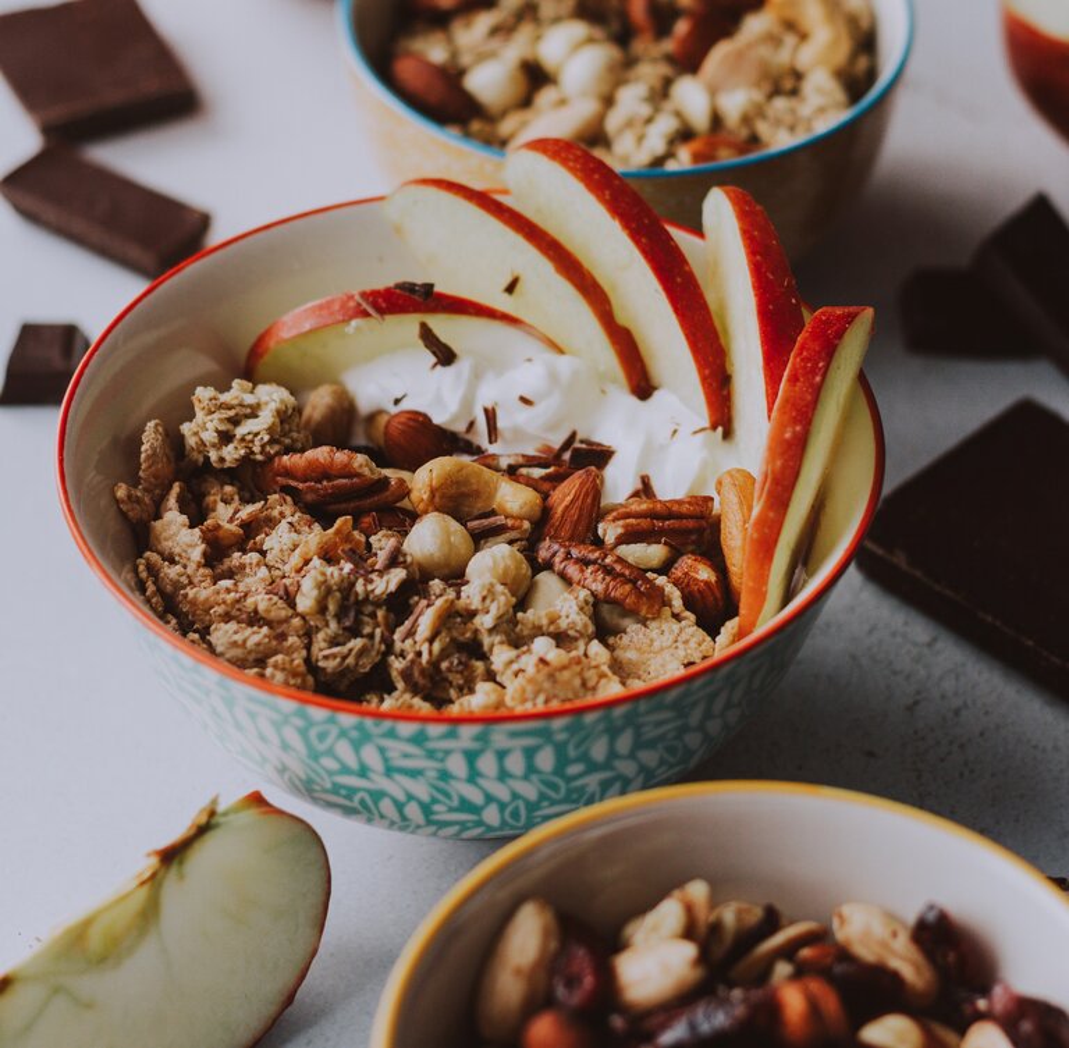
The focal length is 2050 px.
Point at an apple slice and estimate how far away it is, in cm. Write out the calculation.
Location: (799, 454)
Edges: (743, 635), (841, 309)
Size in pixels = √((841 − 743)² + (635 − 309)²) = 340 px
Physical size ≈ 5.7 cm
Depth = focal length × physical size / size in pixels = 2050 × 5.7 / 340 = 34.4 cm
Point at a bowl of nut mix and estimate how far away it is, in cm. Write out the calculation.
Location: (476, 490)
Edges: (75, 535), (877, 446)
Size in pixels = √((877 − 75)² + (535 − 446)²) = 807 px
Physical size ≈ 14.5 cm
Depth = focal length × physical size / size in pixels = 2050 × 14.5 / 807 = 36.8 cm
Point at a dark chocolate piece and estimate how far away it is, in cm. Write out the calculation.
Location: (958, 318)
Edges: (899, 292), (1041, 351)
Size in pixels = √((1041 − 899)² + (351 − 292)²) = 154 px
Physical size ≈ 3.5 cm
Depth = focal length × physical size / size in pixels = 2050 × 3.5 / 154 = 46.6 cm
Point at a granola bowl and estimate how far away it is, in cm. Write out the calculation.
Location: (358, 735)
Edges: (80, 368), (692, 763)
Size in pixels = √((692 − 80)² + (763 − 368)²) = 728 px
Physical size ≈ 12.0 cm
Depth = focal length × physical size / size in pixels = 2050 × 12.0 / 728 = 33.8 cm
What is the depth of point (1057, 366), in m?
0.467
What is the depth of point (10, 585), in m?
0.422
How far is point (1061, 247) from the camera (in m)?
0.469
